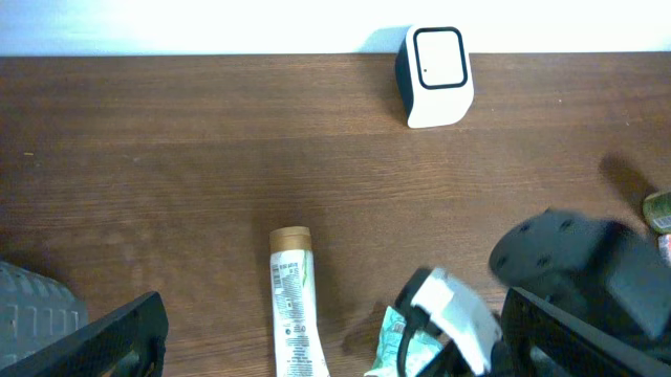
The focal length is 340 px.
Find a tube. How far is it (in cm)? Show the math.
Pixel: (299, 354)
Edges: (273, 303), (315, 301)
Size in the image = √((315 - 273)² + (303 - 301)²) = 42 px
True size ≈ 4.6 cm
Distance from the camera = focal length × true size / size in the image = 340 × 4.6 / 42 = 37.2 cm
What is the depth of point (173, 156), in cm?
44.6
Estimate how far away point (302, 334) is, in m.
0.35
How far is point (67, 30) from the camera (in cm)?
44.4
